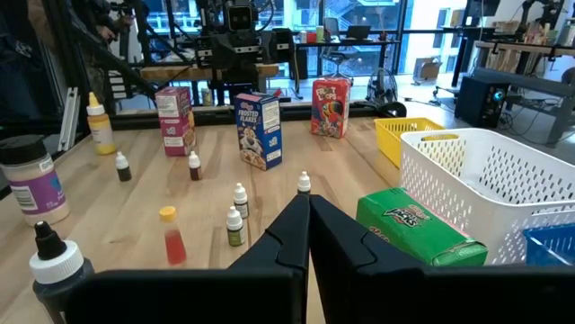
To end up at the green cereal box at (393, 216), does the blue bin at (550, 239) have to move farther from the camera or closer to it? Closer
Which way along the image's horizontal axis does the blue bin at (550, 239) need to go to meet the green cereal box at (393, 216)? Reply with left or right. Left
